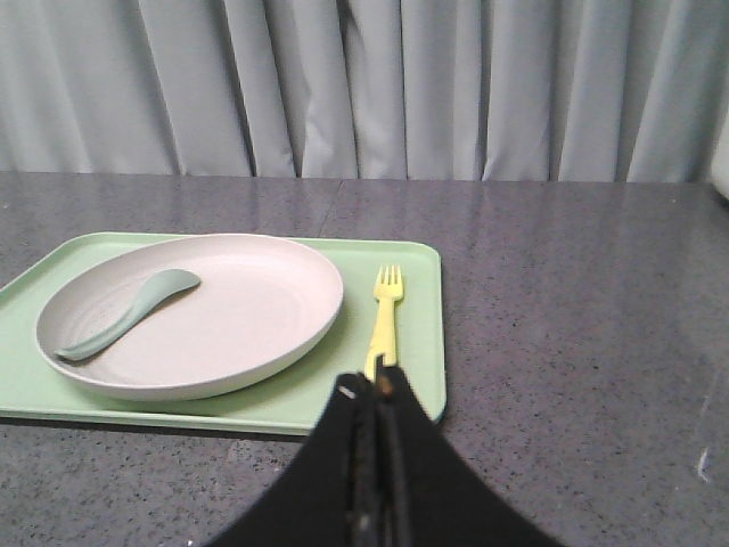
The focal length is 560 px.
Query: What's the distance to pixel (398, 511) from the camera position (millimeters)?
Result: Its depth is about 67 mm.
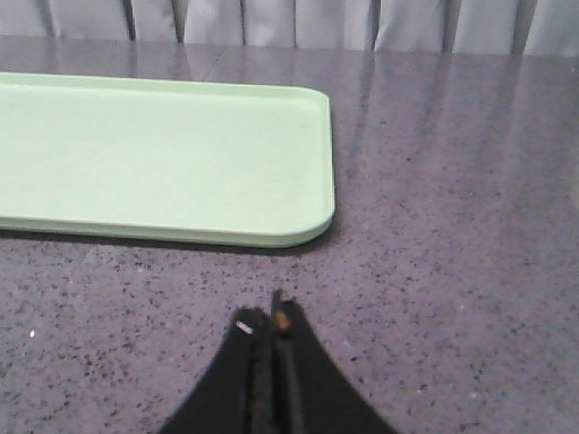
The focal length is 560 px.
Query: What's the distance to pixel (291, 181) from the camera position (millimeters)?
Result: Its depth is about 368 mm.
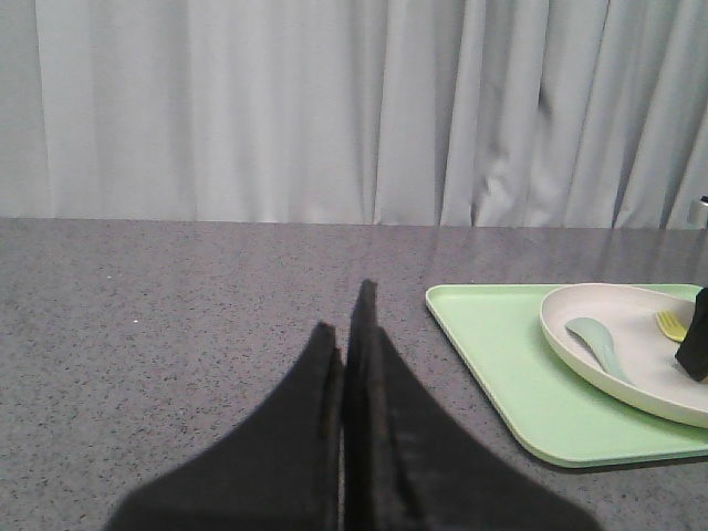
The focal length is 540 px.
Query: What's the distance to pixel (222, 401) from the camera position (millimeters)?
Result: Its depth is about 413 mm.
